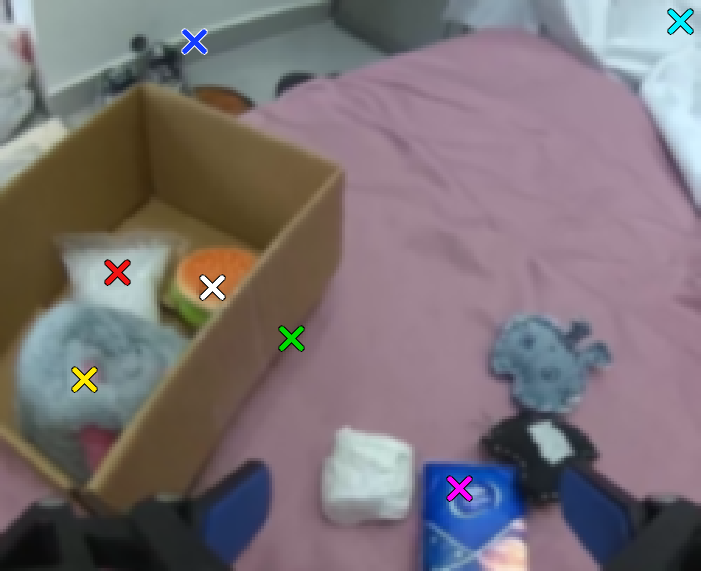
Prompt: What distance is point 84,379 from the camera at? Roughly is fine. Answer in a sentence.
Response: The depth of point 84,379 is 19 centimeters.

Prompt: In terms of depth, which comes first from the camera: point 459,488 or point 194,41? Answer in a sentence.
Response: Looking at point 459,488 and point 194,41, the camera sits closer to point 459,488.

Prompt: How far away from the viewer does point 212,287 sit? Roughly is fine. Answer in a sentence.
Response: The image puts point 212,287 at a depth of 28 centimeters.

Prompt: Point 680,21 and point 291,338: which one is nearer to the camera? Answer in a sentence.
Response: Of point 680,21 and point 291,338, the shallower in depth is point 291,338.

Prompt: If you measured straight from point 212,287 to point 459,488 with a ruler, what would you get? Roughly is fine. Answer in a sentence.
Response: distance from point 212,287 to point 459,488 is roughly 16 centimeters

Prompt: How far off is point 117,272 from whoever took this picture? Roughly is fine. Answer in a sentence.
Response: The camera depth at point 117,272 is 28 centimeters.

